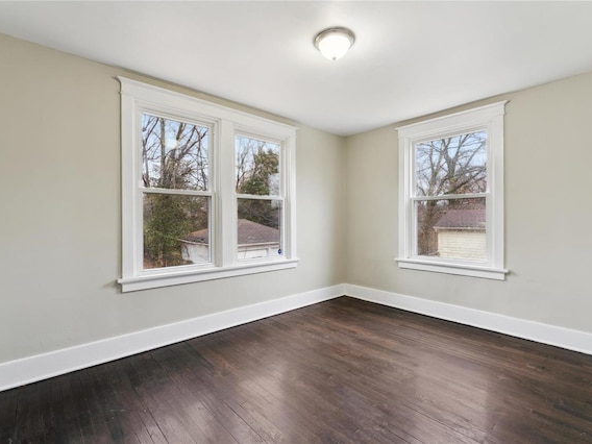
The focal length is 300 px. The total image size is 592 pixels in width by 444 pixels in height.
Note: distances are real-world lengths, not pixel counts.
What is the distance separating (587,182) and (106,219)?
4277 millimetres

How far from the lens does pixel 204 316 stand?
3.15 metres

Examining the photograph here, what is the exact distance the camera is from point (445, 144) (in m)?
3.69

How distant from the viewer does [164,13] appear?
6.30 ft

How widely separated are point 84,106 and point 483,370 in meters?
3.90

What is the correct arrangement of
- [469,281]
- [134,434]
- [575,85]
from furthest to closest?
[469,281] → [575,85] → [134,434]

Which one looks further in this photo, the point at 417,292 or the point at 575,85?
the point at 417,292

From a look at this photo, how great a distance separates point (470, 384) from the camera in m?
2.18

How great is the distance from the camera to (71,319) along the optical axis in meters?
2.40

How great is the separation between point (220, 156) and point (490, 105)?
2986 millimetres

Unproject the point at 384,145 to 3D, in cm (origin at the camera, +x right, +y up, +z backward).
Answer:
(126, 109, -422)

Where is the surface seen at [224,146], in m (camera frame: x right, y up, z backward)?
(-0.80, 0.84, -3.30)

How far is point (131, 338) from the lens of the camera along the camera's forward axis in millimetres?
2673

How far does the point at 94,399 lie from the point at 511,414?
8.89ft

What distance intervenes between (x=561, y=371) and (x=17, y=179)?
4.42 metres

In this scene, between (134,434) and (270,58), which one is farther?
(270,58)

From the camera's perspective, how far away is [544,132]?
9.42 feet

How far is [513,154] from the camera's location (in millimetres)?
3068

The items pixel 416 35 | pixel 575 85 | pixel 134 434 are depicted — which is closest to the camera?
pixel 134 434

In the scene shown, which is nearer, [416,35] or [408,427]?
[408,427]

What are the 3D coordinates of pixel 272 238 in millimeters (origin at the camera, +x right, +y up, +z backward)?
(-309, -213, -3905)

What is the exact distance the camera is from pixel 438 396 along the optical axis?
2.03m

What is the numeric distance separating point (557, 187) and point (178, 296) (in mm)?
3828
